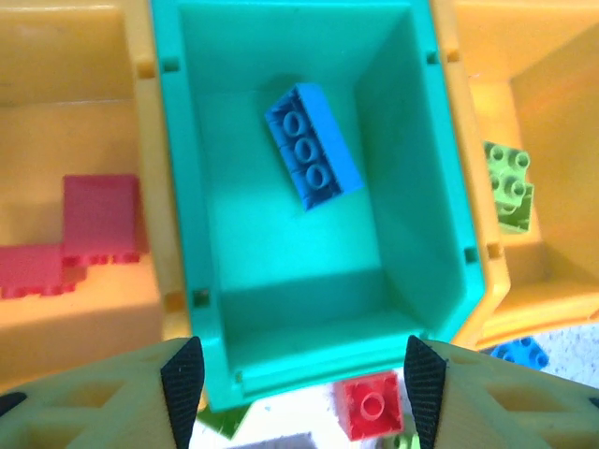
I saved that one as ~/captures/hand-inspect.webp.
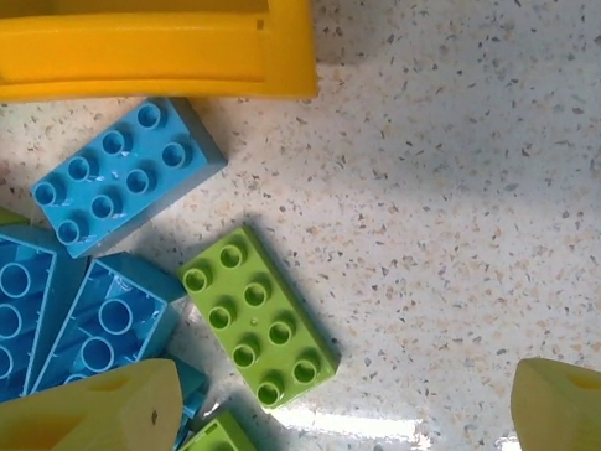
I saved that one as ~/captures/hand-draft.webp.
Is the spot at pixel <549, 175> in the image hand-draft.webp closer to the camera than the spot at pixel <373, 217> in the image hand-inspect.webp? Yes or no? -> Yes.
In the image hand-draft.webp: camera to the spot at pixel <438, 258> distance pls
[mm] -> 173 mm.
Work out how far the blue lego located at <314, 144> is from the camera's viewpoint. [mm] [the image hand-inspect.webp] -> 196 mm.
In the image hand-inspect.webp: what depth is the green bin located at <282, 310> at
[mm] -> 212 mm.
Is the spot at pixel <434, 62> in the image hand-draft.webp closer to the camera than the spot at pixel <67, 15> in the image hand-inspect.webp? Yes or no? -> No.
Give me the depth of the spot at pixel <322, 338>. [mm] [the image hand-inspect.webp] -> 188 mm.
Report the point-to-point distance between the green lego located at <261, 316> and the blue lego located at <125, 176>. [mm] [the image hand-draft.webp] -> 68 mm.
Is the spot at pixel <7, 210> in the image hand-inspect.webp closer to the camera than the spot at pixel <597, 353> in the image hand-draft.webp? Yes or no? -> No.
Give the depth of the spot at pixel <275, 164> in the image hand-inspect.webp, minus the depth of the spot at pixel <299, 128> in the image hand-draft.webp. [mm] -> 40 mm.
